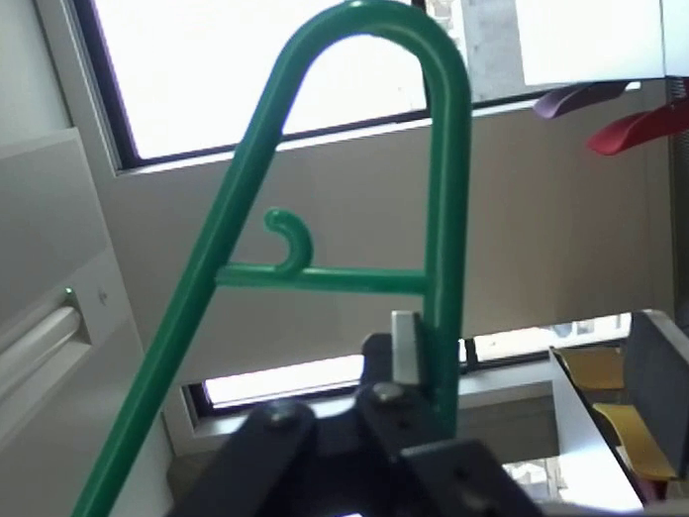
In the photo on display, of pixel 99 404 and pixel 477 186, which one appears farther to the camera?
pixel 477 186

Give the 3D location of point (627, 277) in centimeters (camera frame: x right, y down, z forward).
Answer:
(150.0, 10.2, 348.3)

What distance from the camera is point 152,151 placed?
3586 mm

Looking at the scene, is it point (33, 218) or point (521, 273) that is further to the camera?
point (521, 273)

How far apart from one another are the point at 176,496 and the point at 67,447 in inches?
74.42

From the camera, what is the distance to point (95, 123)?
11.034ft

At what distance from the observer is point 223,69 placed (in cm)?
346.7

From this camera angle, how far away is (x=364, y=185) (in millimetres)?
3404

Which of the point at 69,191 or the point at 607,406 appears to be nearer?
the point at 69,191

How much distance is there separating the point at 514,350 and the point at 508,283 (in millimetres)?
598

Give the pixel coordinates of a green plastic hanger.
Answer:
(448, 209)

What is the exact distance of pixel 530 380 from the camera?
3.75m

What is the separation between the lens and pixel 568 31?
213.6 cm

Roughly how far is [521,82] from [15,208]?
248.7cm

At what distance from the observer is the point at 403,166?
337.5 centimetres

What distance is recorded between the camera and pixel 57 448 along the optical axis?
1.93 m

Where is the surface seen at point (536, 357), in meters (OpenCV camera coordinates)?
(1.138, 0.584, 3.926)

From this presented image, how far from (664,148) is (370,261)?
1591 mm
